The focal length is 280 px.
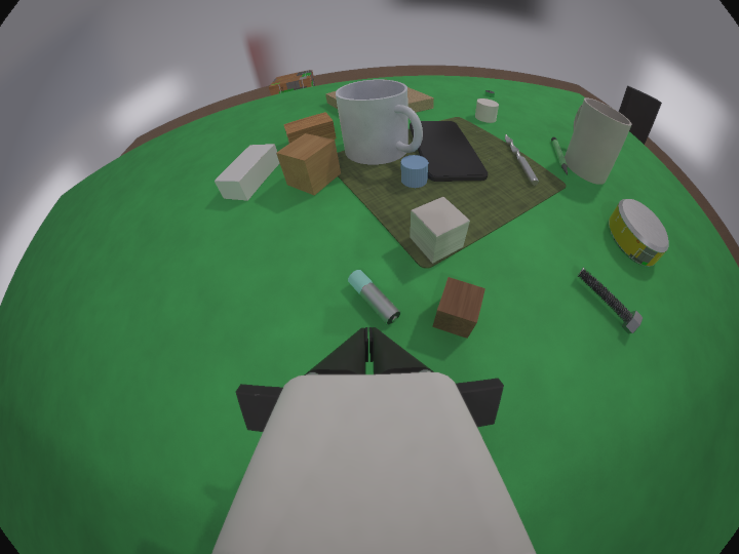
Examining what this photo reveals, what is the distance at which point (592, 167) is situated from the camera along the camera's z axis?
10.93 inches

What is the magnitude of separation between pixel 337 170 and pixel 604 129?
1.164ft

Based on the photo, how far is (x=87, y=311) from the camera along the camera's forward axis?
0.800 feet

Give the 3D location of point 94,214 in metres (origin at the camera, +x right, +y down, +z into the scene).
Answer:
(-0.612, -0.138, 0.392)

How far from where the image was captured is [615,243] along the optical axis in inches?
9.17

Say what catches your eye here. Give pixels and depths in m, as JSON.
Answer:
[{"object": "cube", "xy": [459, 308], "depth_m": 0.181}, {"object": "cap", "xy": [414, 171], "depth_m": 0.277}, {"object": "box", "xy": [247, 171], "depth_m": 0.299}, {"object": "bolt", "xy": [613, 303], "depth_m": 0.182}, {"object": "mug", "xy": [377, 121], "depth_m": 0.277}, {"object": "block", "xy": [309, 163], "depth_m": 0.270}]

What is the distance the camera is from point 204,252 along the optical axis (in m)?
0.273

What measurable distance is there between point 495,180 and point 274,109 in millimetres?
478

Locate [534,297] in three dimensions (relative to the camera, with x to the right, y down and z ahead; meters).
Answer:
(0.142, 0.017, 0.210)

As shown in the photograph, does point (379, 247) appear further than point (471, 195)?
No

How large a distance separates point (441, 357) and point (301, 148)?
0.834 feet

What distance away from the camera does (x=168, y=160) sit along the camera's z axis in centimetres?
44.5

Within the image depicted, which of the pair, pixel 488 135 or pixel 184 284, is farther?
pixel 488 135

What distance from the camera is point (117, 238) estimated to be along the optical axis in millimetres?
321

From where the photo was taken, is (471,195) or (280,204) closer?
(471,195)

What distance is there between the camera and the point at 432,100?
41.2 centimetres

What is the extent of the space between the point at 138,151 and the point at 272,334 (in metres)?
0.800

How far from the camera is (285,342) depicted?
0.208 metres
